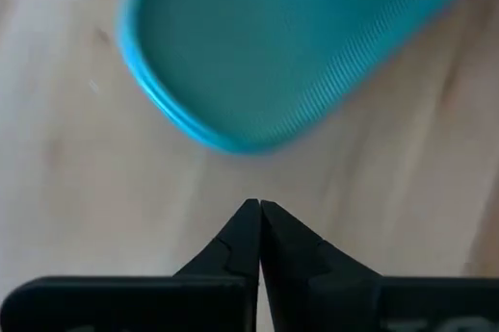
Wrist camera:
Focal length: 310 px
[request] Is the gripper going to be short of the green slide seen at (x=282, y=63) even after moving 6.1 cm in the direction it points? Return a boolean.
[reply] False
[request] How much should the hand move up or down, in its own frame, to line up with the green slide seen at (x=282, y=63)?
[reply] Up by 5.0 cm
